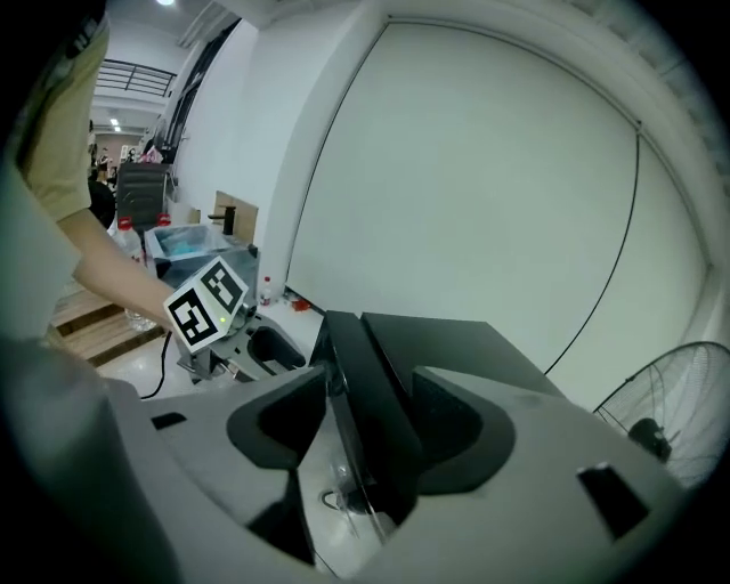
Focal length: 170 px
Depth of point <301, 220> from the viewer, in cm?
98.6 centimetres
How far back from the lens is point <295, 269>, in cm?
109.7 centimetres
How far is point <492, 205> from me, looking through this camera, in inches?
24.3 inches
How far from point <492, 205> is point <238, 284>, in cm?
89.4 centimetres
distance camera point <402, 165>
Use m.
0.712 metres
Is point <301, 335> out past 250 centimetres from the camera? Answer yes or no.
No
